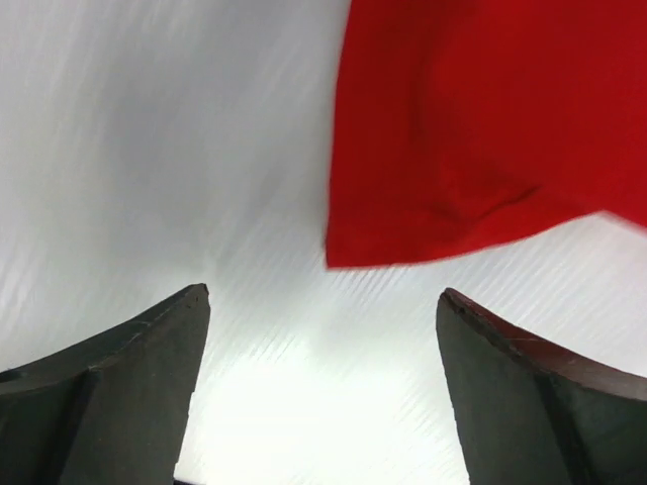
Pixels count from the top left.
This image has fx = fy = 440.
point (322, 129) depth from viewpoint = 0.14 m.
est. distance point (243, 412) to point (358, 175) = 0.12 m.
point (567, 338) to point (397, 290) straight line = 0.08 m.
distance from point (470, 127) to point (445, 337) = 0.07 m.
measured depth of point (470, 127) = 0.14 m.
